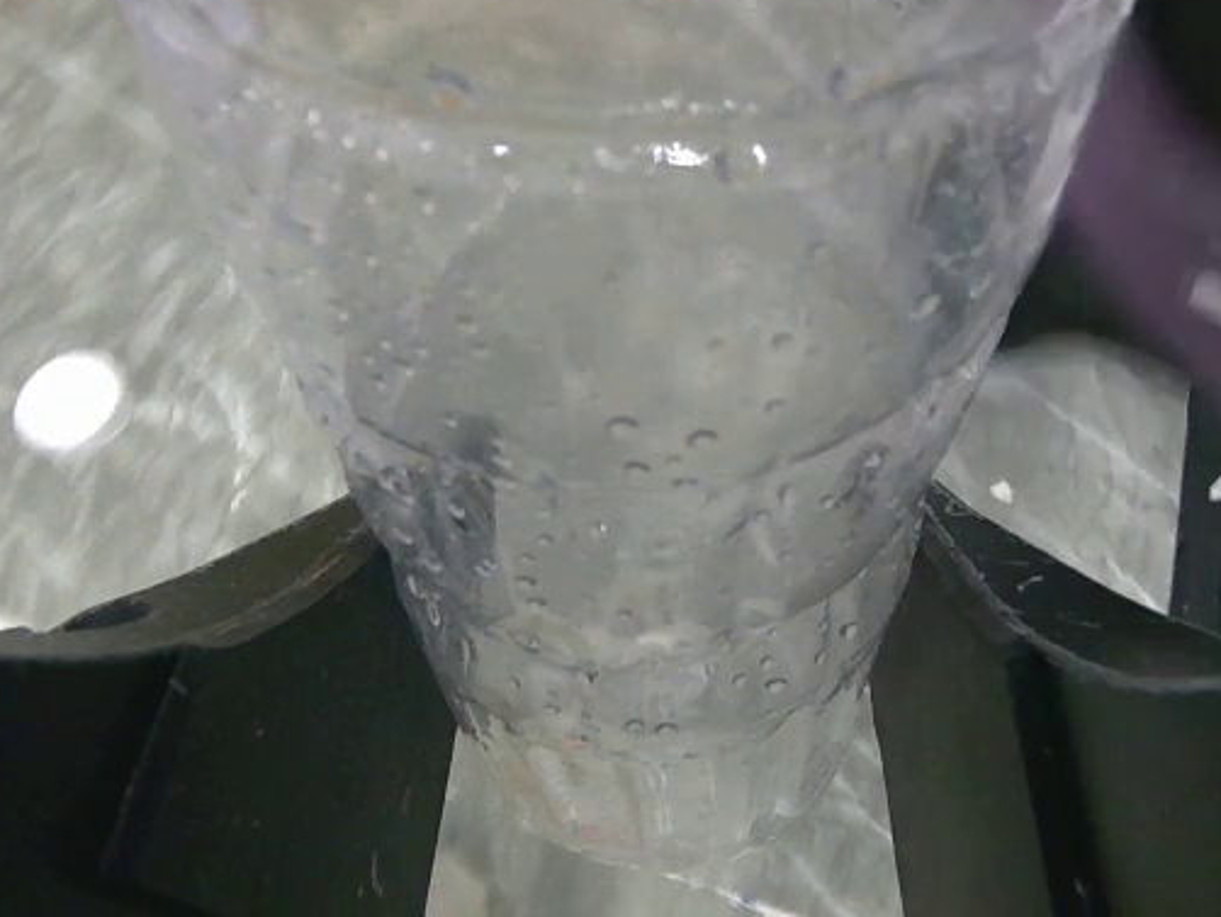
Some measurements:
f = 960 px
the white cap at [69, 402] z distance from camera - 38 cm.
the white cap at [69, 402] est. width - 4 cm.
